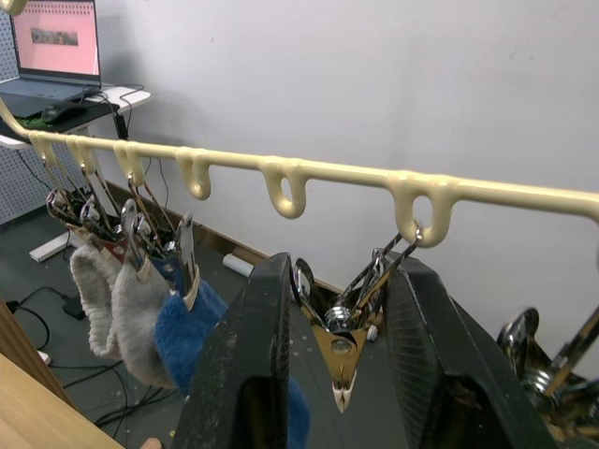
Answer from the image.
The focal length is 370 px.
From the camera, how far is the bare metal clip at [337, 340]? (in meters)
It's roughly 0.107 meters from the lens.
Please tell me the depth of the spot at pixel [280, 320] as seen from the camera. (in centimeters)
About 7.1 centimeters.
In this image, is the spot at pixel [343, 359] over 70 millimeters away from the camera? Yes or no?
yes
